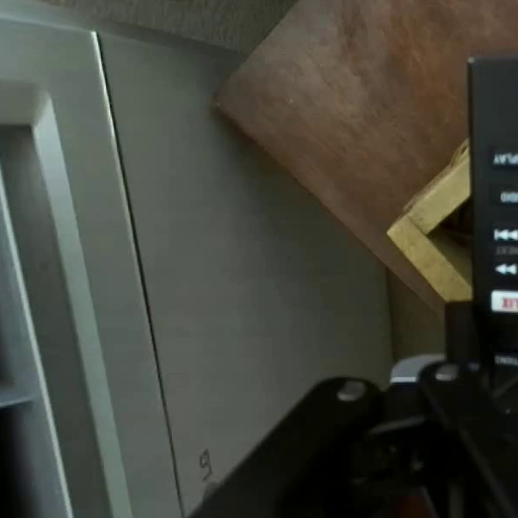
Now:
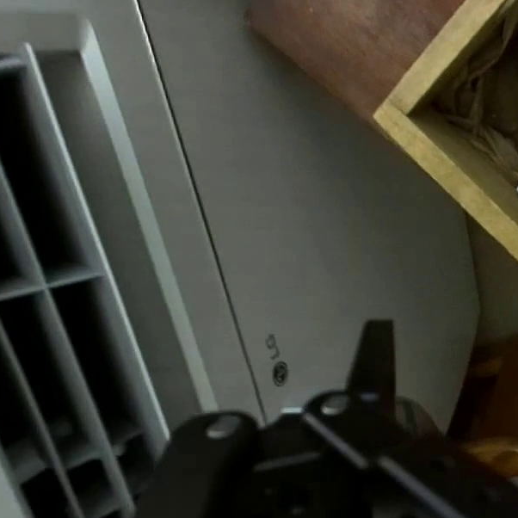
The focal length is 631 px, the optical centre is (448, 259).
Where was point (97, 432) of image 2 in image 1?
out of view
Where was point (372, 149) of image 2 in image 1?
[316, 239]
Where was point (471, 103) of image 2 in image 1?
[473, 219]
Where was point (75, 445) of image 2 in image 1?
out of view
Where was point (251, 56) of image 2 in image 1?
[214, 140]
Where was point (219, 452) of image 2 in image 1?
on the gripper
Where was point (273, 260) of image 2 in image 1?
[216, 365]
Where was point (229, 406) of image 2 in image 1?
out of view
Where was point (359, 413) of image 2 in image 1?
on the gripper
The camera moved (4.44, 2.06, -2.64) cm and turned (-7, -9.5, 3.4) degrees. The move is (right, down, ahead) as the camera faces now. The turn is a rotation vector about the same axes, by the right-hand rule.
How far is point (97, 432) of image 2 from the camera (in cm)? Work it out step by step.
In image 1: out of view, so can't triangulate
Estimated depth ≈ 28.2 cm
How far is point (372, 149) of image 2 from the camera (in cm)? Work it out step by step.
In image 1: (316, 239)
Lens distortion: small
Corrected for the turn = (316, 239) rotated by (7, 9.5, -3.4) degrees = (419, 167)
Shift in x = 419 - 372 = 47 px
Pixels from centre = 419 - 448 = -29 px
Depth = (focal length · move right - pixels from centre · move ahead) / shift = (631 · 4.44 - (-29) · (-2.64)) / 47 = (2801.64 - 76.56) / 47 = 2725.08 / 47 = 58.0 cm
